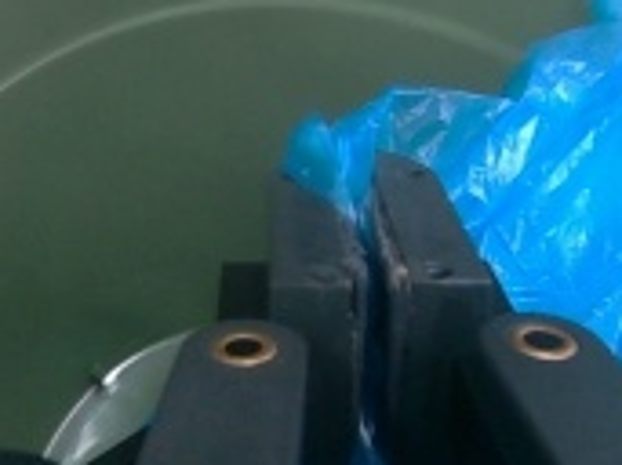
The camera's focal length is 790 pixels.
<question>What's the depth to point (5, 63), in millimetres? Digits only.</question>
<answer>173</answer>
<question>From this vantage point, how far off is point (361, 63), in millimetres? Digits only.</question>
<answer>219</answer>
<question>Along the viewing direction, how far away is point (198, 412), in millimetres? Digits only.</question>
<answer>62</answer>
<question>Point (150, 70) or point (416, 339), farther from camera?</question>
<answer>point (150, 70)</answer>
